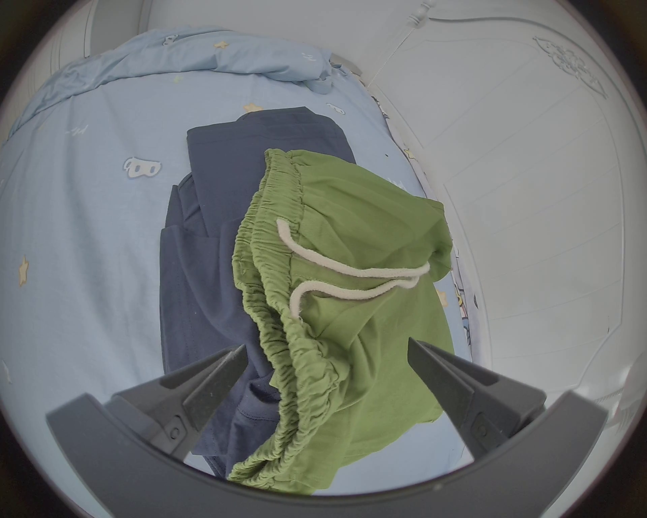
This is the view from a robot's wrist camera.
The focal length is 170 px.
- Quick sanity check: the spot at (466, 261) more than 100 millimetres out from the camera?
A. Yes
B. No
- A
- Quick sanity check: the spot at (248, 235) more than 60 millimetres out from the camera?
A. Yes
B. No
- A
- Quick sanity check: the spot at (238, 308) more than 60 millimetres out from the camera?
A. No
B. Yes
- B
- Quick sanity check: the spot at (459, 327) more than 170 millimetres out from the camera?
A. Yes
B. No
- A
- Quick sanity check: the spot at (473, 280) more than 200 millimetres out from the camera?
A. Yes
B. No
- A
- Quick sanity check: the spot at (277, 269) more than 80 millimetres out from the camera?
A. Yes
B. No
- A
